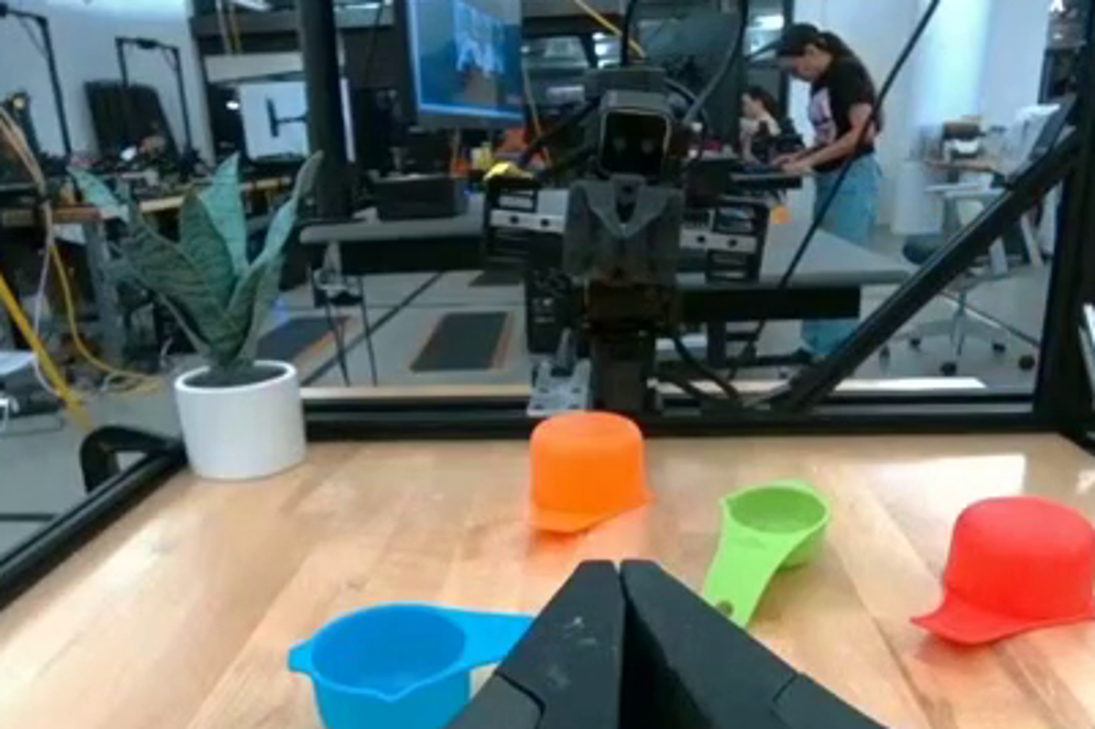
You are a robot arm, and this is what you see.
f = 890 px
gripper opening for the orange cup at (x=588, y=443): 7.5 centimetres
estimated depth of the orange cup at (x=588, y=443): 58.9 centimetres
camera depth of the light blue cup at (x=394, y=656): 41.2 centimetres
